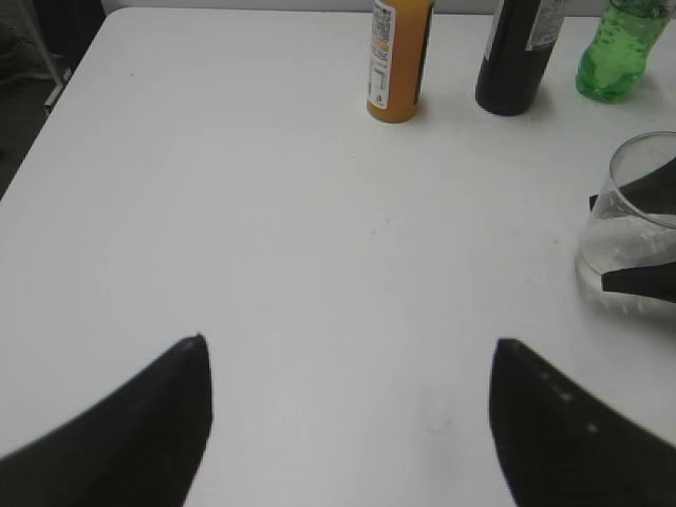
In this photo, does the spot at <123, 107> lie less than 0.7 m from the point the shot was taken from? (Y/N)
Y.
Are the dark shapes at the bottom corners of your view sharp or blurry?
Blurry
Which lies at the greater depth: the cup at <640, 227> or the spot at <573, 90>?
The spot at <573, 90>.
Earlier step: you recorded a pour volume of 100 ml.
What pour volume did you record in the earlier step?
100 ml
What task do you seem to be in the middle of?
Handling a clear cup
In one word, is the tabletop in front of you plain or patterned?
Plain
